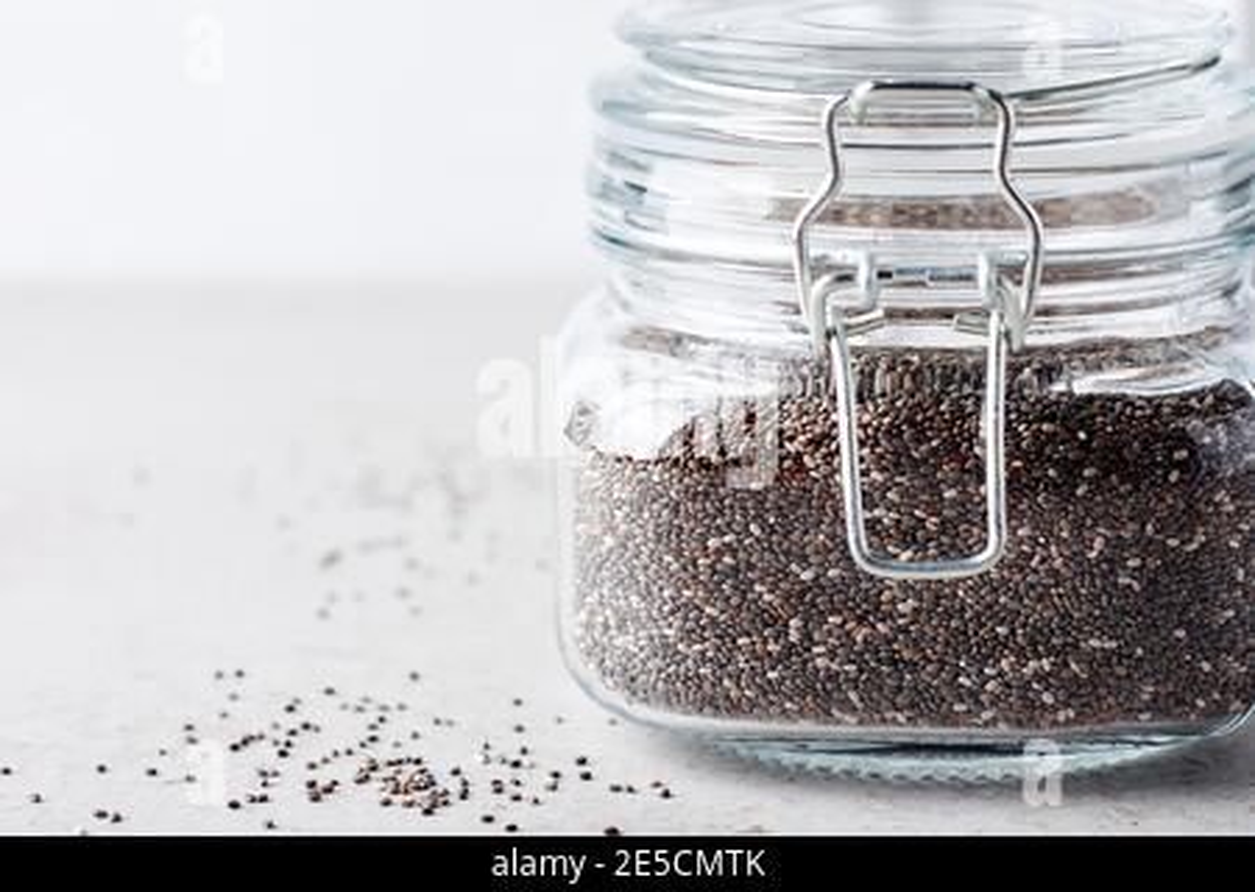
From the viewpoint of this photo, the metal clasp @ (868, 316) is 20 inches away.
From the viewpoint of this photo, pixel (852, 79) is 20 inches away.
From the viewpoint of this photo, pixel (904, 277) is 20 inches away.
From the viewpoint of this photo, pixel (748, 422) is 20 inches away.
